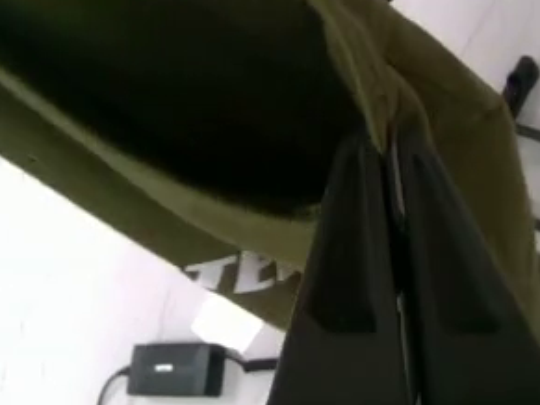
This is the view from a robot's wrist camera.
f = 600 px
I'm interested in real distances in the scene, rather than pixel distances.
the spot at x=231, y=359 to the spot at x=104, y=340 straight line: 1.2 ft
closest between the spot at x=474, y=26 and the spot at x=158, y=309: The spot at x=474, y=26
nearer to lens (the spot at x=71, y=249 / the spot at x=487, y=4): The spot at x=487, y=4
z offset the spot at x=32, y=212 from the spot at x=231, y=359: 1.8 ft
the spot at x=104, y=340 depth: 4.6 ft
